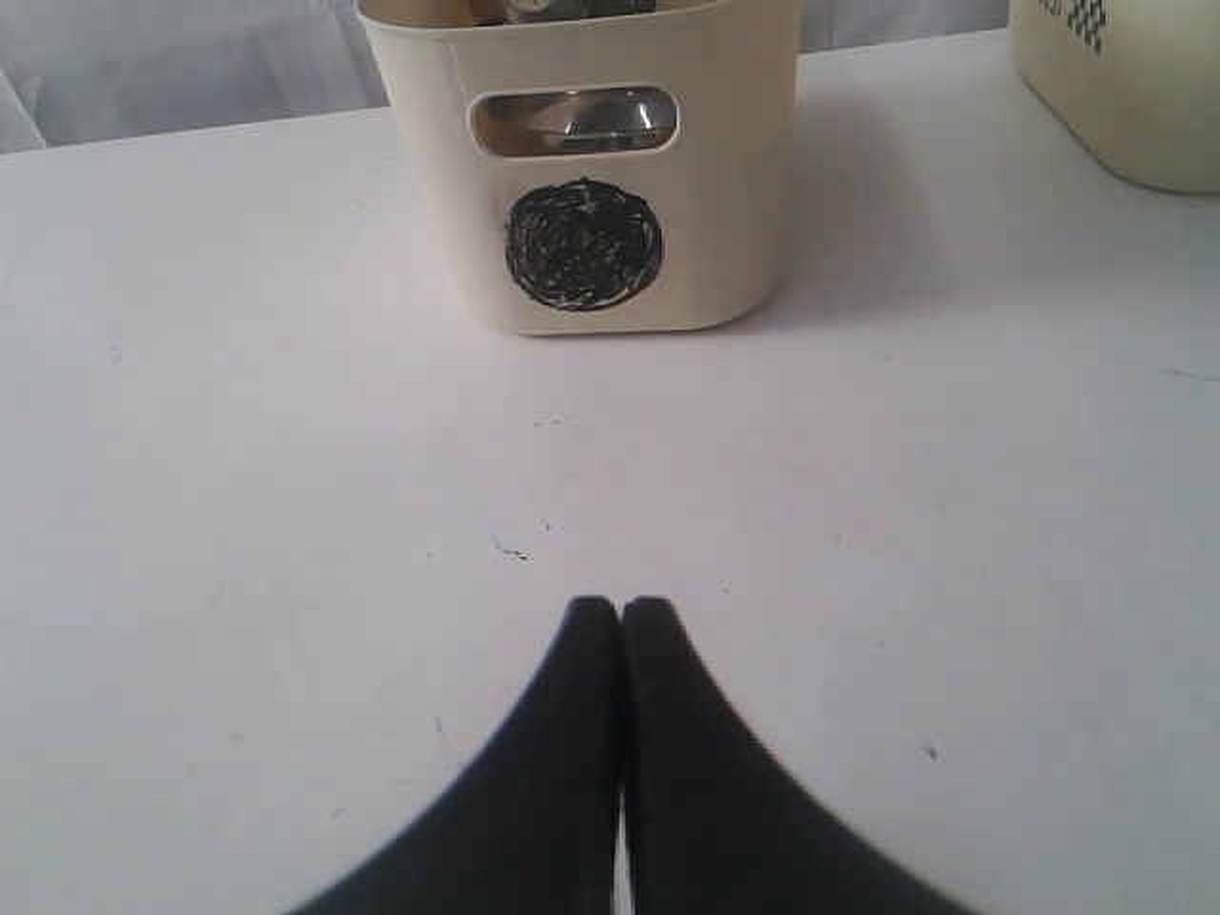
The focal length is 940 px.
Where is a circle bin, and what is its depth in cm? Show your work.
Position in the image: (599, 161)
Edge pixels: (414, 167), (788, 167)
Size in pixels = 788 - 414 = 374 px
Physical size ~ 15.4 cm
Depth = focal length * physical size / size in pixels = 940 * 15.4 / 374 = 38.7 cm
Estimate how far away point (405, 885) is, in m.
0.061
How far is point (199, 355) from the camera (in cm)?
45.9
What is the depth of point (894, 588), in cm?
30.1
